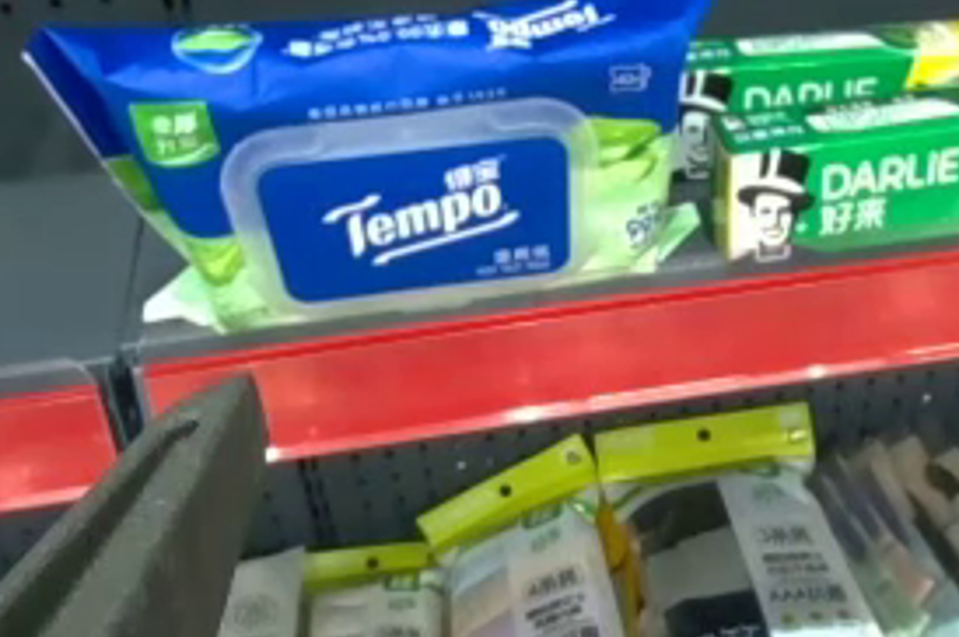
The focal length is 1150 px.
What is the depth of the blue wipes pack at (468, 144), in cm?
37.4
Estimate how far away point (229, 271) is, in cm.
38.4
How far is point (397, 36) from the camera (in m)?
0.35
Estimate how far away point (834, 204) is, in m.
0.45
